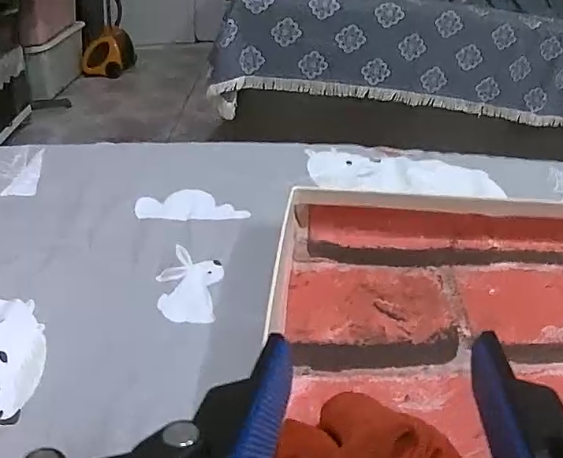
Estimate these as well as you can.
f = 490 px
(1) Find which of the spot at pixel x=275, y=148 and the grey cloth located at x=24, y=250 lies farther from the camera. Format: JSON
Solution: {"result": "spot at pixel x=275, y=148"}
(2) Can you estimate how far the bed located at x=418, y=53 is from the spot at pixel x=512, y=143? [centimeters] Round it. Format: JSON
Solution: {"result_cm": 46}
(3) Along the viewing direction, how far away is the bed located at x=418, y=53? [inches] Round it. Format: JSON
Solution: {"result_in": 51}
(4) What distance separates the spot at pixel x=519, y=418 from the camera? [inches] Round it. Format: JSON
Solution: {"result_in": 3}
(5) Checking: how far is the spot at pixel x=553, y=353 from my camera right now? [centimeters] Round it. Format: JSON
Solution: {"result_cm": 23}
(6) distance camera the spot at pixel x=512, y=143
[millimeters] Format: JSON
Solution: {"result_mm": 1447}
